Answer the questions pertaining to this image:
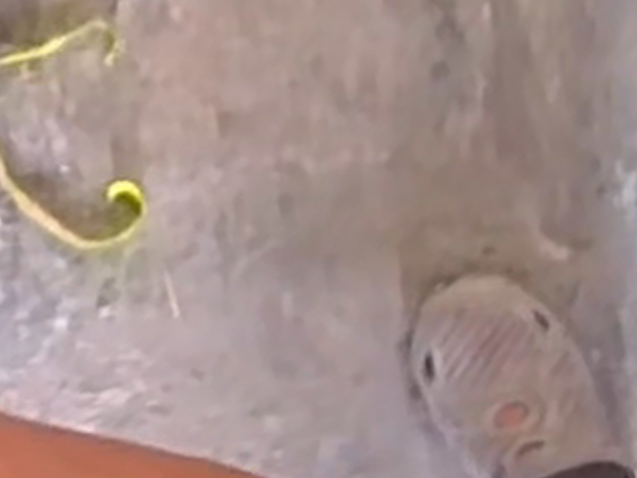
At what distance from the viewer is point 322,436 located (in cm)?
118.0

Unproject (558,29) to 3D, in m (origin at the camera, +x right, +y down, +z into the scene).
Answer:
(0.178, -0.155, 1.163)

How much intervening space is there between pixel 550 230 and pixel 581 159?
2.28 inches

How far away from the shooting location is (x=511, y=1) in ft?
3.830

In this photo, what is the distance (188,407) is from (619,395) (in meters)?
0.325

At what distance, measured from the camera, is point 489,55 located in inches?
46.15

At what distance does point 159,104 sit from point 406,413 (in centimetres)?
29.2

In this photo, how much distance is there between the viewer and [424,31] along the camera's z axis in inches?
46.05

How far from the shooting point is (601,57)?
115.2 centimetres

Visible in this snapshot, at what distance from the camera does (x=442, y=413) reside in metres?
1.147

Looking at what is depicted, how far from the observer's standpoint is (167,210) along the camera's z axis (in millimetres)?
1159

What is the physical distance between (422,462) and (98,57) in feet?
1.254

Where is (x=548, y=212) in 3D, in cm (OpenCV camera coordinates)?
(17.2, -2.0, 117.2)

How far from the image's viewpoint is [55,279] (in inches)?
45.36

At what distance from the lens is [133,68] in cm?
115.2

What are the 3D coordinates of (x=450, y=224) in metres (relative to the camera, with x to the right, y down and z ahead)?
(0.099, -0.011, 1.173)

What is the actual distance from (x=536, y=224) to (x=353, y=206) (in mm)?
137

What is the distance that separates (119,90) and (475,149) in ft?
0.874
